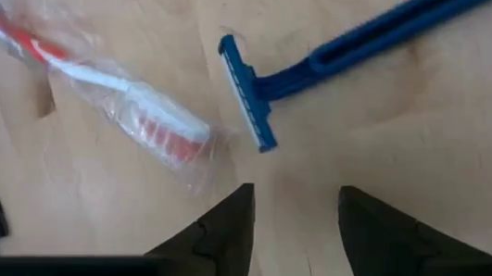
wrist-cam TCP alignment to the red-and-white toothbrush at (x=107, y=81) (inches; positive means right and down): (-3.4, -1.3)
lateral and vertical TCP move to the dark blue razor at (x=274, y=78) (inches; positive means right and down): (-0.3, -1.6)
forward distance from the jaw tips along the approach axis to the dark blue razor at (x=274, y=78) (inches): 0.6
